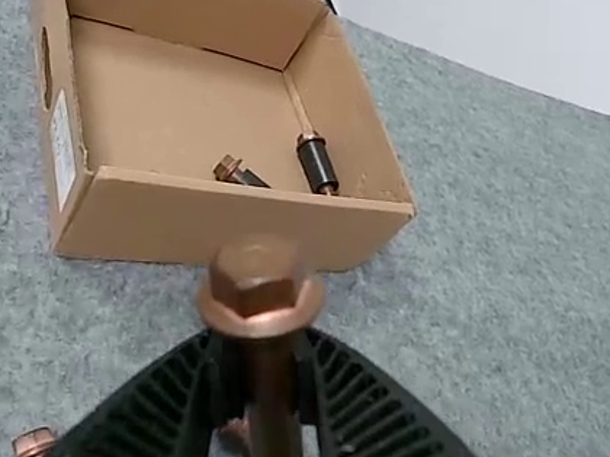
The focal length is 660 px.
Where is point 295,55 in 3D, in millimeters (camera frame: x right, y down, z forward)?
(-7, -129, 491)

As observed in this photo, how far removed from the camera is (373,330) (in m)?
0.39

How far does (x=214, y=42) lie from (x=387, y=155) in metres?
0.16

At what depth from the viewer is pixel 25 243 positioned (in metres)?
0.32

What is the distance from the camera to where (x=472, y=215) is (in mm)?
513

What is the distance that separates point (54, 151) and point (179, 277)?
9.0 cm

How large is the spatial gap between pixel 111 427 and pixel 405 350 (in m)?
0.31

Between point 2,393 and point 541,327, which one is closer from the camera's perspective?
point 2,393

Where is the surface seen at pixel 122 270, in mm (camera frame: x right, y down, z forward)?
(-93, 21, 333)

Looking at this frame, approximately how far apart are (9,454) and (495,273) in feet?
1.12

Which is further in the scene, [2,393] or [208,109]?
[208,109]

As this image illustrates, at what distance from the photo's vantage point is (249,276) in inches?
4.18

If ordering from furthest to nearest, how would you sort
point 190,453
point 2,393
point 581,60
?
1. point 581,60
2. point 2,393
3. point 190,453

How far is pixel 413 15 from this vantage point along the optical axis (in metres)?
1.01

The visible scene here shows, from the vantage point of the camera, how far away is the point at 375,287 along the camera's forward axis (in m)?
0.41

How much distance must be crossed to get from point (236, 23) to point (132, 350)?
0.812ft

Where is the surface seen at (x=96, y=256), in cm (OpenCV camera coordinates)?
(-10.3, 1.4, 32.3)

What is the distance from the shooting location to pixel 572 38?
2.585ft

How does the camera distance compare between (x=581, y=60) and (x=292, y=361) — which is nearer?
(x=292, y=361)

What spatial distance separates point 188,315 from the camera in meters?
0.34

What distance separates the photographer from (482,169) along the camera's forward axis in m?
0.56

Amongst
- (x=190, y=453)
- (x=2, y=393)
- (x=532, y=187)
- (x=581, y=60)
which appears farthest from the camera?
(x=581, y=60)

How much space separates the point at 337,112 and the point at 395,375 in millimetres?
176
